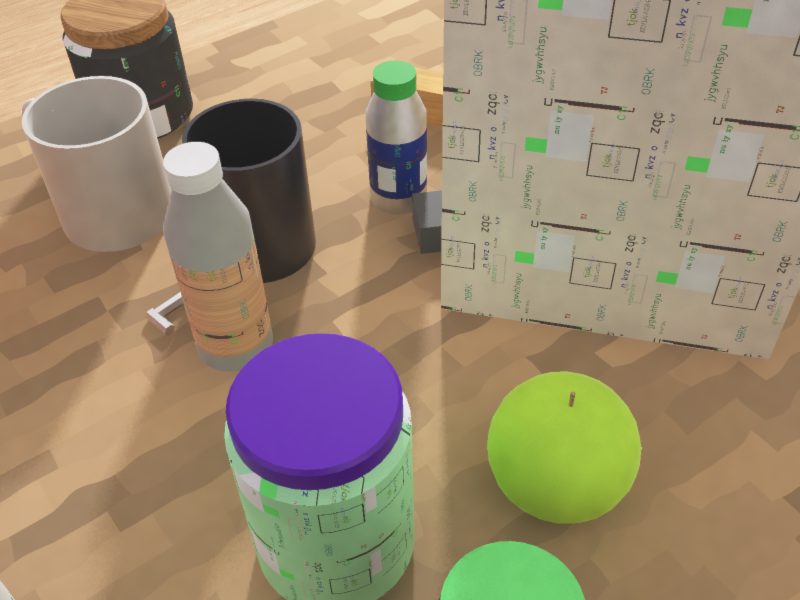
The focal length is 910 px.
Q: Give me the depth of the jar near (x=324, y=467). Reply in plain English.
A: 15.1in or so.
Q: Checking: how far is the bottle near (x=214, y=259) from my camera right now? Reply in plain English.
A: I'd say 20.4in.
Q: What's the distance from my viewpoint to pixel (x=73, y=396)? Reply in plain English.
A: The camera is 22.9in from pixel (x=73, y=396).
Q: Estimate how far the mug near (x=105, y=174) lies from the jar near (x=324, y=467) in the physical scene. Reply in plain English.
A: About 13.1in apart.
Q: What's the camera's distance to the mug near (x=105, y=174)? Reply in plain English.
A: It's roughly 24.5in from the lens.
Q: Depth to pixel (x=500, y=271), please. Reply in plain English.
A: About 23.0in from the camera.
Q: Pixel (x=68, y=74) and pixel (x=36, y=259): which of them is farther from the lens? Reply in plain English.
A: The more distant is pixel (x=68, y=74).
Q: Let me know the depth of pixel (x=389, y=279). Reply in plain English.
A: Roughly 25.4in from the viewpoint.
